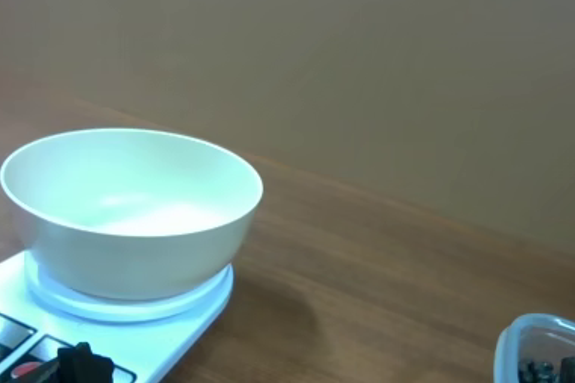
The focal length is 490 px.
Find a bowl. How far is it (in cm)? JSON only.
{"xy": [135, 199], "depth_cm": 40.3}
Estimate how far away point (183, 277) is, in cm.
30.4
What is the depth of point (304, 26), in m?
0.60
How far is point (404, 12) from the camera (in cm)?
55.7
